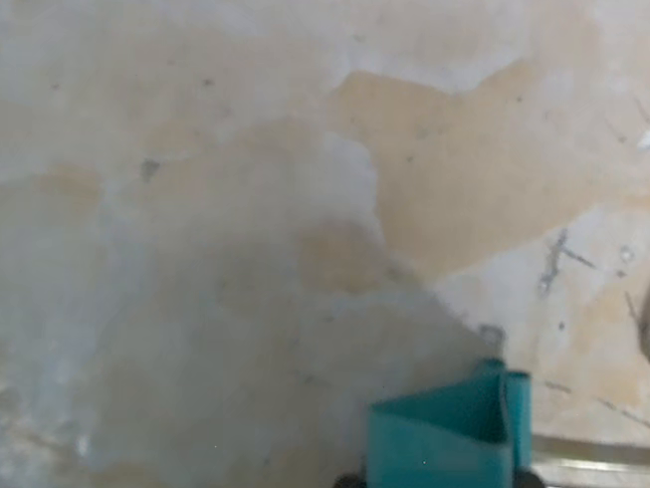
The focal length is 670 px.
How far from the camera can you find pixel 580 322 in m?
0.102

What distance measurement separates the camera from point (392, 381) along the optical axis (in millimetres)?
103

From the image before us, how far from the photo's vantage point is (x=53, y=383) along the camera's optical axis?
0.102 meters

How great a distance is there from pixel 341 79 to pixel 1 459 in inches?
2.57

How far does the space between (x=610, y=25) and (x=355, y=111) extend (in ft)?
0.137

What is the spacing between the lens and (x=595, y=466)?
0.106m

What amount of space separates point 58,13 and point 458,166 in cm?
5.8

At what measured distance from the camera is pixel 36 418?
10.3cm

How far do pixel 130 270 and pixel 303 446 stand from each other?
0.034 m

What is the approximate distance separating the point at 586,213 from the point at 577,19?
2.8cm

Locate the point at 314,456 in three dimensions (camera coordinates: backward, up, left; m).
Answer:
(-0.105, -0.028, 0.000)

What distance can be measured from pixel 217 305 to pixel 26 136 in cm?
3.3

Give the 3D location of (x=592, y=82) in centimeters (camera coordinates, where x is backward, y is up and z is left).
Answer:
(-9.6, 2.3, -4.1)

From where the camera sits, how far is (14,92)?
0.095 m

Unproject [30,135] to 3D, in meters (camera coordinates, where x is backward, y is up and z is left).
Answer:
(-0.096, 0.014, 0.038)

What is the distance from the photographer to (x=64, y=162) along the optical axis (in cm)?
9.7

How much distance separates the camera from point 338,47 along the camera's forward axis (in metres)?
0.094

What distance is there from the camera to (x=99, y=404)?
0.337ft
